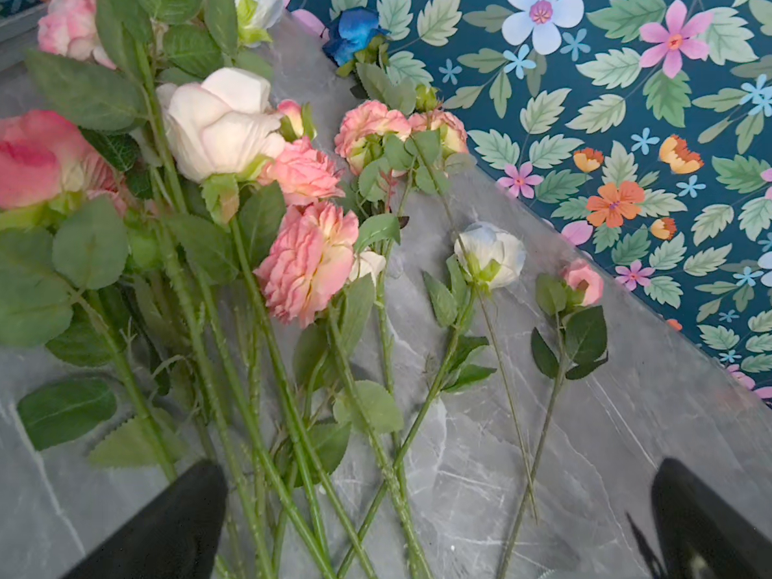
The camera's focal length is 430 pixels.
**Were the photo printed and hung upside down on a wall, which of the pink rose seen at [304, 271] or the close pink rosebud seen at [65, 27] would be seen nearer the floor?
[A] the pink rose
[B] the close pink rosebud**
B

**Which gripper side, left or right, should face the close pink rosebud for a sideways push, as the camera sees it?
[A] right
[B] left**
B

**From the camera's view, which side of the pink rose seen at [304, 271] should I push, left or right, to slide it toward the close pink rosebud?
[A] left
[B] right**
B

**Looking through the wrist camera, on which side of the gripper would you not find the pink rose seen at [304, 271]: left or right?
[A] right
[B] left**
A

